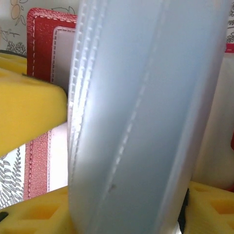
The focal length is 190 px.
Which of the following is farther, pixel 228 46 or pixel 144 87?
pixel 228 46

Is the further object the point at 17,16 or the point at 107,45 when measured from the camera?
the point at 17,16

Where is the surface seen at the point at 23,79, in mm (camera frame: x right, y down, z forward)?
(-38, -15, 80)

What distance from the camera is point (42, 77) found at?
3.92 inches

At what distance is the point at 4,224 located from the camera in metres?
0.060

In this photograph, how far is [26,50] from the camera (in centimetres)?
15.7

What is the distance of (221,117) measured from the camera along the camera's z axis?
8.0 centimetres

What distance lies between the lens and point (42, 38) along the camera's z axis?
0.305 ft

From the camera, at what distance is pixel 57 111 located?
0.276 feet

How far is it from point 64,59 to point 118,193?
0.067m

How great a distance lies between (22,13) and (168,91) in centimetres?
16.0

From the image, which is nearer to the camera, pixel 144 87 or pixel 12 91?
pixel 144 87

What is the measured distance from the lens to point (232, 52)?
0.250ft

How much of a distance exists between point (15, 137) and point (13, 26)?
131mm

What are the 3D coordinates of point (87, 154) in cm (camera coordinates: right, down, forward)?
(-0.8, 1.1, 5.5)

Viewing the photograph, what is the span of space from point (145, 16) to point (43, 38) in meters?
0.064

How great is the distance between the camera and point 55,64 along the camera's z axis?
0.094 m

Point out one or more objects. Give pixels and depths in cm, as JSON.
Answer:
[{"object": "pale sleeve", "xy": [140, 97], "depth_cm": 4.9}]
